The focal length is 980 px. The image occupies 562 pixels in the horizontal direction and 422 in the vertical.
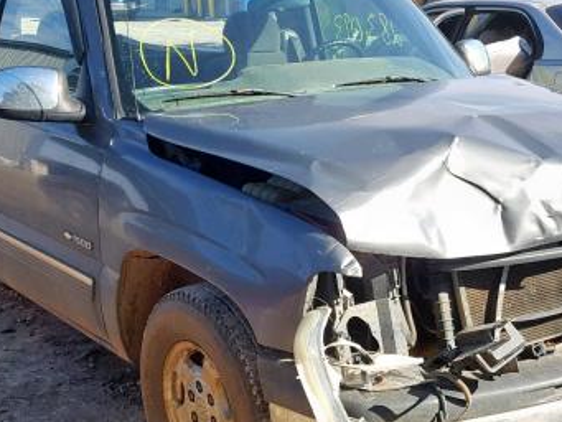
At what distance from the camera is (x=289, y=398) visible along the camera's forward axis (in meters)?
2.83

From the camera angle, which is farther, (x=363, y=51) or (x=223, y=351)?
(x=363, y=51)

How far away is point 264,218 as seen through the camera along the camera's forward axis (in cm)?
298

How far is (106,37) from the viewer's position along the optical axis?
3937 millimetres

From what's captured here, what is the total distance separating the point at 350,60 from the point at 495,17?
4962mm

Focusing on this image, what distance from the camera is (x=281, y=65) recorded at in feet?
13.7

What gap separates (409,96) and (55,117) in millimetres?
1398

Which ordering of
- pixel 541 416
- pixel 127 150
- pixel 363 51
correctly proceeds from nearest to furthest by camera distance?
pixel 541 416 < pixel 127 150 < pixel 363 51

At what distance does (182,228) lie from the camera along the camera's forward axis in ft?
10.7

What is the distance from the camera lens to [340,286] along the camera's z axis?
2849 mm

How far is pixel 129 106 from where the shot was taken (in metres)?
3.78

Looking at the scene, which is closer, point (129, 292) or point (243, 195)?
point (243, 195)

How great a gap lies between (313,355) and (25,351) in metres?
2.81

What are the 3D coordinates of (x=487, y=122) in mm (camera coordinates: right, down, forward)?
(727, -311, 3459)

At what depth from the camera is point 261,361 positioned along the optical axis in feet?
9.59

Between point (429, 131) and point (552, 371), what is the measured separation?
90 centimetres

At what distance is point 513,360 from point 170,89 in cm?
175

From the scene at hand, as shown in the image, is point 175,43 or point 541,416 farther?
point 175,43

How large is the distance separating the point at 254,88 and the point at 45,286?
1.25 metres

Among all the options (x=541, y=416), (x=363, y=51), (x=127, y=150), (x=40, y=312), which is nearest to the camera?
(x=541, y=416)

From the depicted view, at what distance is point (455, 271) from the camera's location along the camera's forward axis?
3032 mm

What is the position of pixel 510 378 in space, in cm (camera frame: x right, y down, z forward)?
(70, 51, 297)

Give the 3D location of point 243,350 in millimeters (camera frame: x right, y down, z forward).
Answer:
(-115, 424, 2993)
